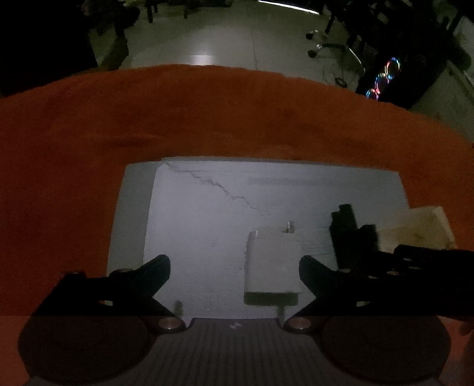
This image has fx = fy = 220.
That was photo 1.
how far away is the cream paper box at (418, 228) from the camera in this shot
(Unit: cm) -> 17.7
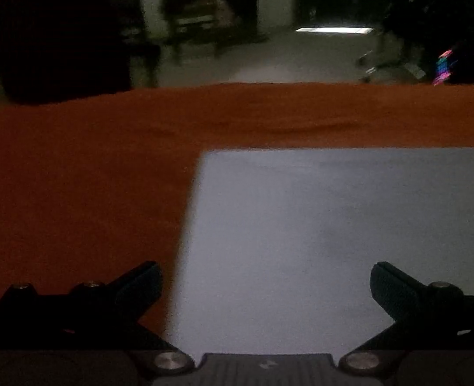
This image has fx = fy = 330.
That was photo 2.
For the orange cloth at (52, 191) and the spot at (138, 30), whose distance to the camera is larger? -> spot at (138, 30)
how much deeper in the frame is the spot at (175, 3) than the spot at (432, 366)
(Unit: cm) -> 191.7
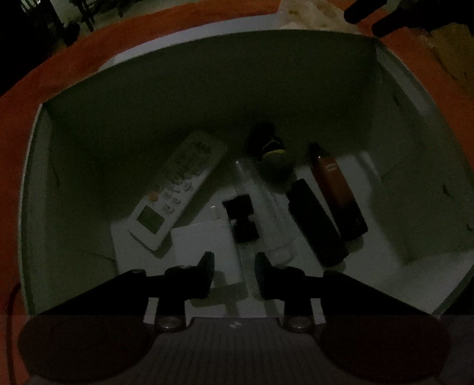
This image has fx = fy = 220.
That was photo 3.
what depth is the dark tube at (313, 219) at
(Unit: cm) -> 20.7
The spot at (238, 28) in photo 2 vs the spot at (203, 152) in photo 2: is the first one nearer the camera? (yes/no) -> No
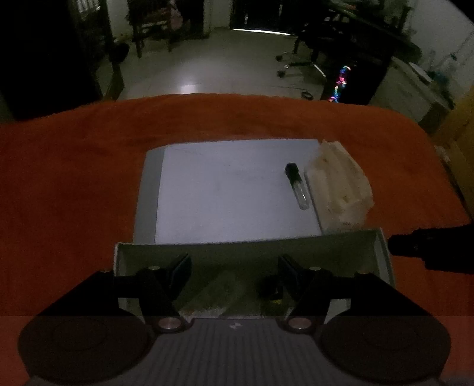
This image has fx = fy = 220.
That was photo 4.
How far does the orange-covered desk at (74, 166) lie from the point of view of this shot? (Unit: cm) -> 40.8
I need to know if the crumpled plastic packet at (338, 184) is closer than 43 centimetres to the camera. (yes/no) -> Yes
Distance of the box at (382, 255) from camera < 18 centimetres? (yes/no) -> No
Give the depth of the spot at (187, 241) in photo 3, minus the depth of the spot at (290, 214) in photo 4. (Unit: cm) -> -20.1
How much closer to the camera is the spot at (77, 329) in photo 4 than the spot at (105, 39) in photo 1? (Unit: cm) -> 76.4
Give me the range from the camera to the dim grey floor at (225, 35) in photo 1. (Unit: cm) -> 116.9
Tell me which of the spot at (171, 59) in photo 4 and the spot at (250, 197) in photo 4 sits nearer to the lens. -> spot at (250, 197) in photo 4
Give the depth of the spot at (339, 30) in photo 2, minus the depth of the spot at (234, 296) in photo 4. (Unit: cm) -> 230.0
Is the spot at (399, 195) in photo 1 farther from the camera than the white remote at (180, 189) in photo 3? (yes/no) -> Yes
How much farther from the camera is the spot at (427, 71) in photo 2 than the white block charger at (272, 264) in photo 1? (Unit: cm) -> 108.7
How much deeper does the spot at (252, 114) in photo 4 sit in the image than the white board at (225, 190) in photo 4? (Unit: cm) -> 11.7
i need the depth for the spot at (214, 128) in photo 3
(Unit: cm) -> 23.4
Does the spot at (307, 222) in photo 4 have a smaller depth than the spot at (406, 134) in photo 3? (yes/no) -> No
